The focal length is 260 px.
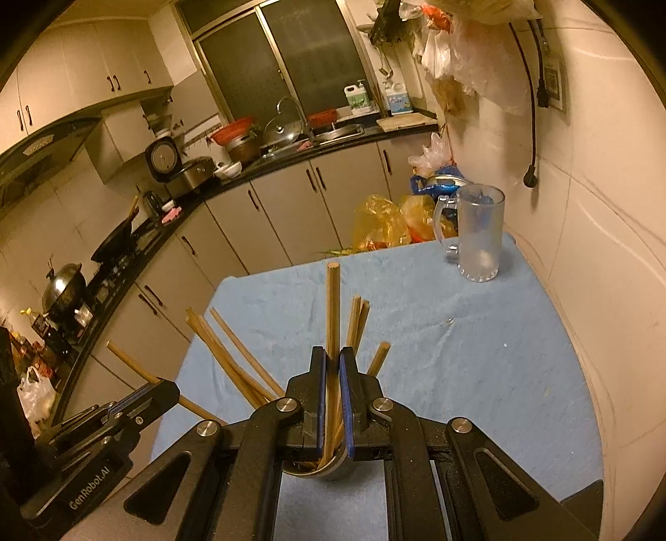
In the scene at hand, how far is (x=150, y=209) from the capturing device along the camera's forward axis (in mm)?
1414

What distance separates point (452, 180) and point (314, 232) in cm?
95.3

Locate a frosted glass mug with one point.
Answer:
(479, 233)

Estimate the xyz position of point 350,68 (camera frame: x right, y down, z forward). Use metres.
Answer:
(0.151, -1.501, 1.272)

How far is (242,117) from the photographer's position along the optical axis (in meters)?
1.540

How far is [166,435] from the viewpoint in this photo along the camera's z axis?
0.336 m

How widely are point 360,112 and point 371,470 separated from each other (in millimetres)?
1854

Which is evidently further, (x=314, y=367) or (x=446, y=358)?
(x=446, y=358)

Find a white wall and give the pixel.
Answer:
[604, 250]

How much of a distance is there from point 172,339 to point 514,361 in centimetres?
127.5

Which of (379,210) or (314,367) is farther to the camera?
(379,210)

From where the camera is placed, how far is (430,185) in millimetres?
767

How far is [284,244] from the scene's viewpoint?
63.76 inches

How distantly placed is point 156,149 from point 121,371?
1.340 metres

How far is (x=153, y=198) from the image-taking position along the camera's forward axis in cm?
138.4

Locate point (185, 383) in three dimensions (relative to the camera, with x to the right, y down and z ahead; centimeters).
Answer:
(-27.8, 18.7, 41.7)

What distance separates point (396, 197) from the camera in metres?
1.328

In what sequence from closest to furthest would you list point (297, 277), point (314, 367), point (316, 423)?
1. point (316, 423)
2. point (314, 367)
3. point (297, 277)

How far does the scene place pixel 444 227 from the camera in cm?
73.8

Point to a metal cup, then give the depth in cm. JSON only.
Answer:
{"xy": [333, 466], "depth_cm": 19.5}
